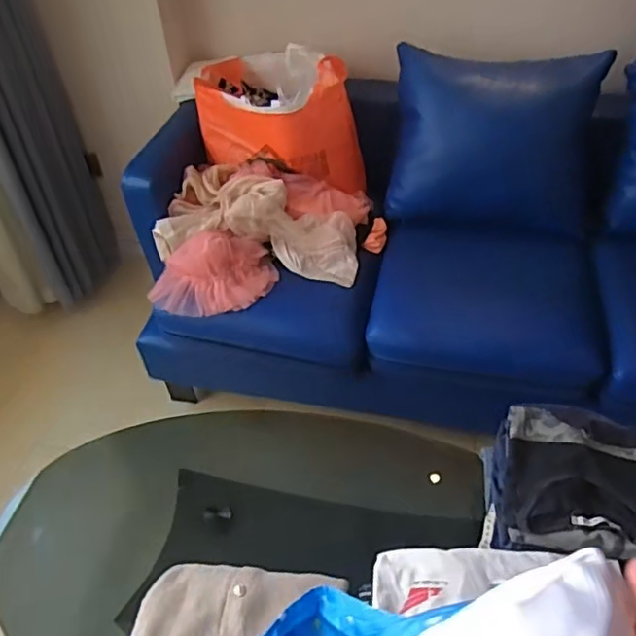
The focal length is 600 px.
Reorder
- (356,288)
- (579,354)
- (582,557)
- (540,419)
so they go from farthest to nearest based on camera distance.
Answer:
(356,288) → (579,354) → (540,419) → (582,557)

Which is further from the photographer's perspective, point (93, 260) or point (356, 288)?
point (93, 260)

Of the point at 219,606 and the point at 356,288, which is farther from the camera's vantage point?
the point at 356,288

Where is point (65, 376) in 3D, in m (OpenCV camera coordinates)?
(-0.945, 0.220, 2.239)

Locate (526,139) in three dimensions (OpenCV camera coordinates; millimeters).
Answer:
(501, -429, 1437)

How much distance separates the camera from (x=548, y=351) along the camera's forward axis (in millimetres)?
1283

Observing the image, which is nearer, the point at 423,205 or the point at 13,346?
the point at 423,205

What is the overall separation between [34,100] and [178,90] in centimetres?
40.4

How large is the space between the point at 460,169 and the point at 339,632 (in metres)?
1.175

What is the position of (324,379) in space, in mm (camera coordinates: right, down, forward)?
(16, 153, 1482)

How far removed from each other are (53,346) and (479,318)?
1635 millimetres

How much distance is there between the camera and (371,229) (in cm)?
158.2

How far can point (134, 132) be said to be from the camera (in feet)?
6.656

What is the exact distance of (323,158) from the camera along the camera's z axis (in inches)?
60.22

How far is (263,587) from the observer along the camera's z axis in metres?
0.800

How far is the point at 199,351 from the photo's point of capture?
1510mm

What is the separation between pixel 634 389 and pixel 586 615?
142.2cm

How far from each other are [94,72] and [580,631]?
80.31 inches

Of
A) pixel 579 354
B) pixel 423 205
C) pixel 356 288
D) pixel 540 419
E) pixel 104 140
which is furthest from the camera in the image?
pixel 104 140

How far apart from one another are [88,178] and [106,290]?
47.7cm

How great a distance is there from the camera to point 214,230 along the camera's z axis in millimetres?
1456

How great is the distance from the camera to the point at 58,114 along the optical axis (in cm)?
183.4

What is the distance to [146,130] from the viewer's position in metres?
2.022
